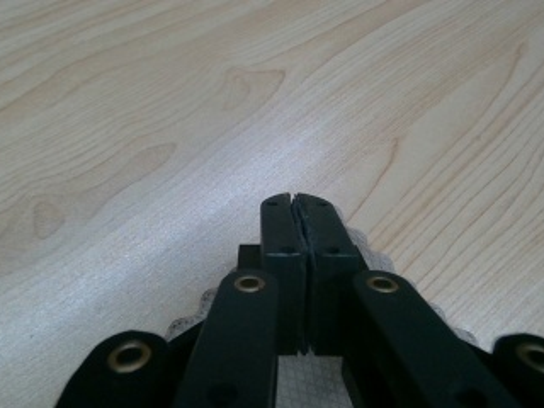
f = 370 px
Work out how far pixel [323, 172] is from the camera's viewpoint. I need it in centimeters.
~16.4 centimeters.
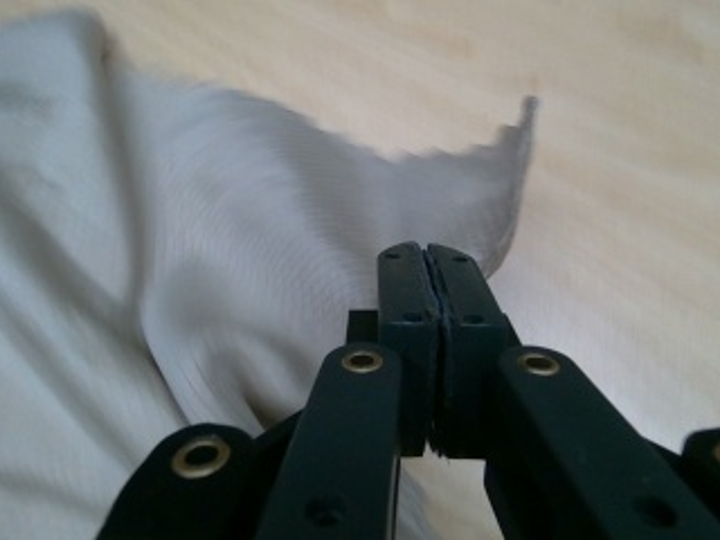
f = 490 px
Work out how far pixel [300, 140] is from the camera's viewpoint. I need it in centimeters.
~17.6 centimeters.
